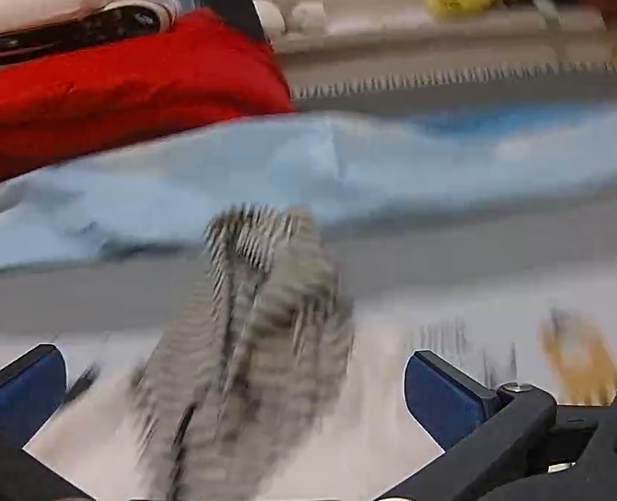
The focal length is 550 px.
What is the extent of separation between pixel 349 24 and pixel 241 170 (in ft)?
2.271

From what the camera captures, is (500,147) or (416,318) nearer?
(416,318)

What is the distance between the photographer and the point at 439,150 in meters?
0.753

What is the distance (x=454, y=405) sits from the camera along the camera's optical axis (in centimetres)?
10.5

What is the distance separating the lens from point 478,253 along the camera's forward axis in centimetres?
60.6

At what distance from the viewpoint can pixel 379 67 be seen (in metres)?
1.219

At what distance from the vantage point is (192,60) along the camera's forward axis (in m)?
0.760

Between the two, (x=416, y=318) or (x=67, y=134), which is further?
(x=67, y=134)

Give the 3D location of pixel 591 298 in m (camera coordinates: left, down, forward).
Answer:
(-0.288, 0.050, 0.501)

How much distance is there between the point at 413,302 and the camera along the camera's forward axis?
54.6 cm

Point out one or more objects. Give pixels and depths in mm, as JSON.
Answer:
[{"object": "blurred striped sleeve", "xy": [256, 319], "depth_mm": 460}]

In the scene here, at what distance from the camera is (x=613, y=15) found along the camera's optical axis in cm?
111.8

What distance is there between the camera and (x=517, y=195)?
689 millimetres

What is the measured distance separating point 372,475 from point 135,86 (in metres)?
0.596

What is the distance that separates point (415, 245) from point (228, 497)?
38.6cm

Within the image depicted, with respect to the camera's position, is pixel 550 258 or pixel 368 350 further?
pixel 550 258

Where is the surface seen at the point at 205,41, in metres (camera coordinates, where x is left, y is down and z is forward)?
(0.158, -0.332, 0.816)

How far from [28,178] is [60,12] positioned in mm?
277
